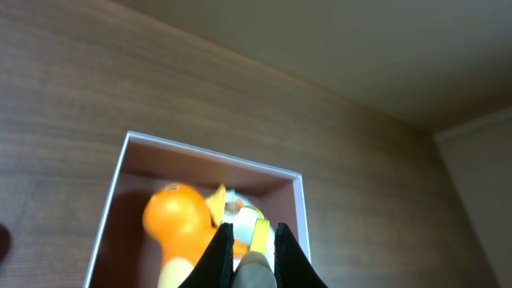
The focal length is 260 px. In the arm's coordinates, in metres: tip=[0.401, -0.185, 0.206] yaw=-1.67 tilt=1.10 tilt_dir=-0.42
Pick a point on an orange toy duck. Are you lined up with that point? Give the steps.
Orange toy duck: at (177, 218)
Spot straight below the gripper: (138, 277)
Error right in the image ≈ 0.013 m
Error up in the image ≈ 0.048 m
Image right, in the arm's axes = (cos(yaw), sin(yaw)) = (cos(-1.67), sin(-1.67)) = (-0.099, -0.995)
Image up, in the arm's axes = (-sin(yaw), cos(yaw)) = (0.995, -0.099)
Move = error right × image right + error up × image up = 0.013 × (-0.099, -0.995) + 0.048 × (0.995, -0.099) = (0.046, -0.018) m
Goal = tip + move = (0.401, -0.185) + (0.046, -0.018) = (0.447, -0.203) m
Distance to move = √(0.046² + (-0.018)²) = 0.049 m
Lined up (within 0.02 m)? 0.049 ≥ 0.02, so no
